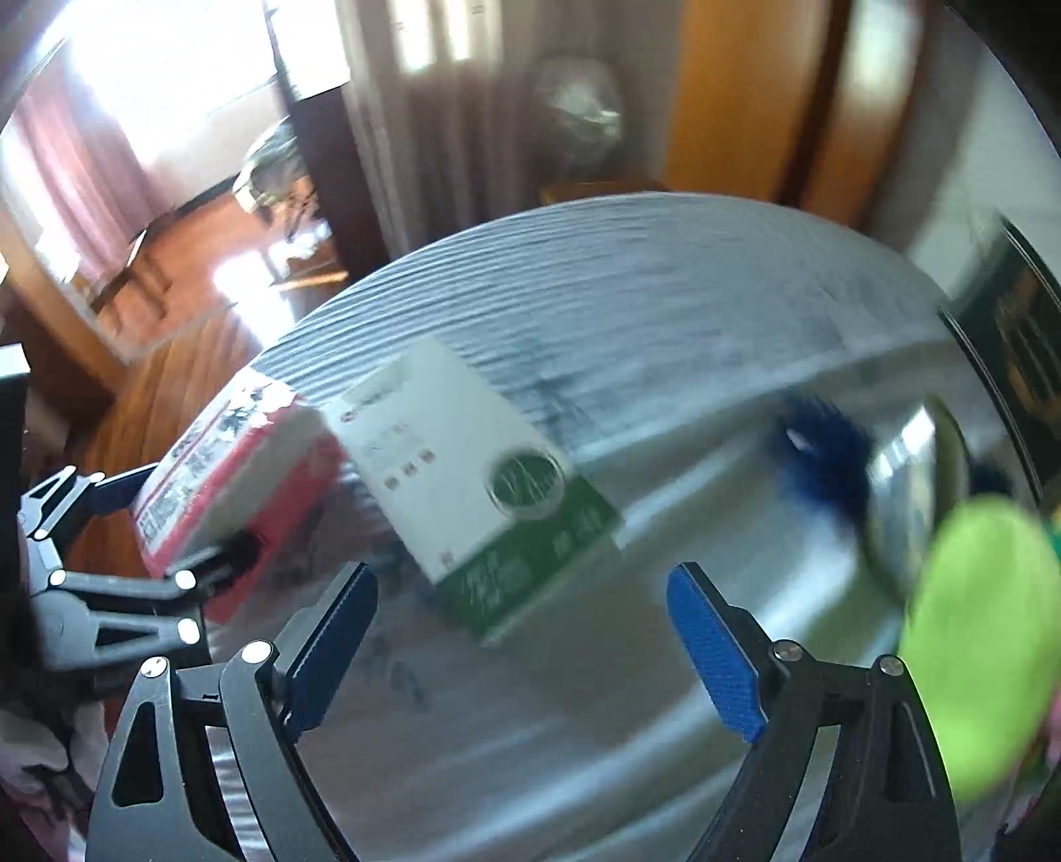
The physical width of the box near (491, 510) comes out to 6.4 cm.
